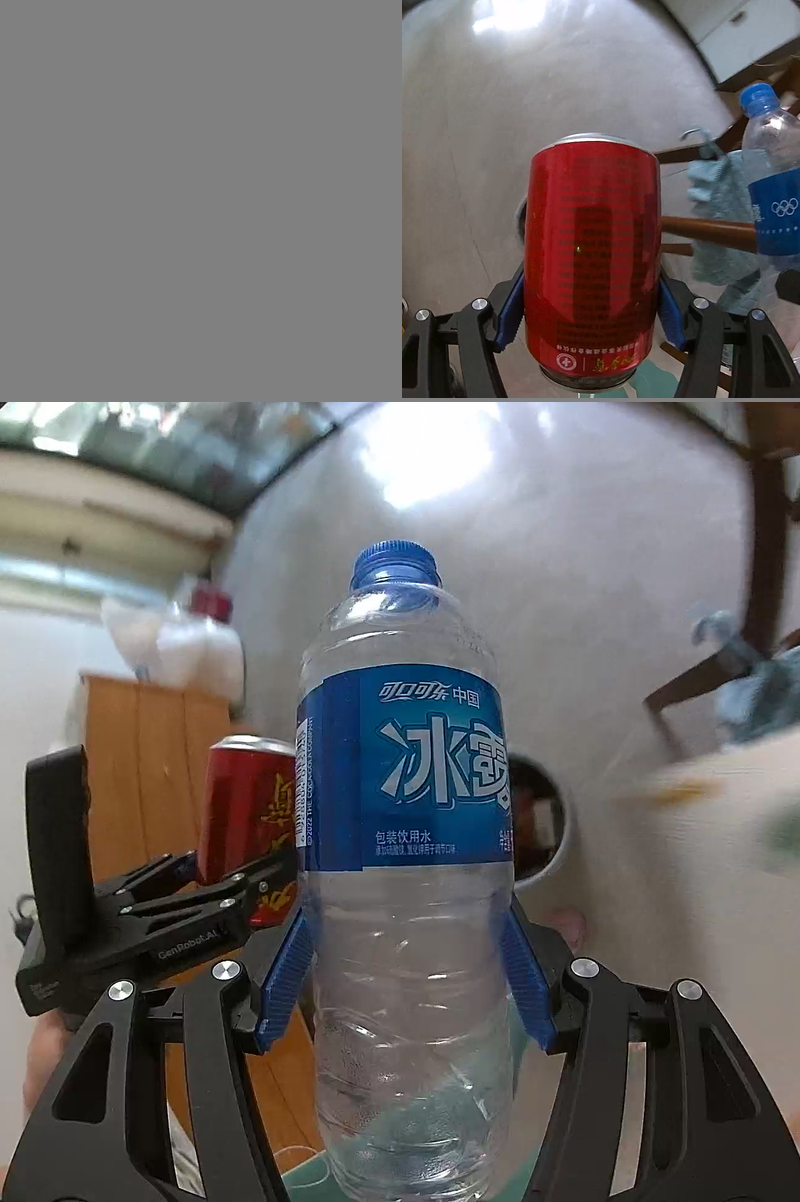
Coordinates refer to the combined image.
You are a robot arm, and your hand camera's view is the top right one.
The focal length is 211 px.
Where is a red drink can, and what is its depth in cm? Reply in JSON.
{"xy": [591, 252], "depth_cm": 7.9}
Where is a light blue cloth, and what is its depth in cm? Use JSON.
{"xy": [716, 211], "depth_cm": 44.8}
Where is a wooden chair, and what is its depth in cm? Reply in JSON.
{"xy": [709, 228], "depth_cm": 43.6}
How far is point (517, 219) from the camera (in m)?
0.528
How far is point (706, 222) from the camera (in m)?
0.452
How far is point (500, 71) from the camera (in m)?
0.732
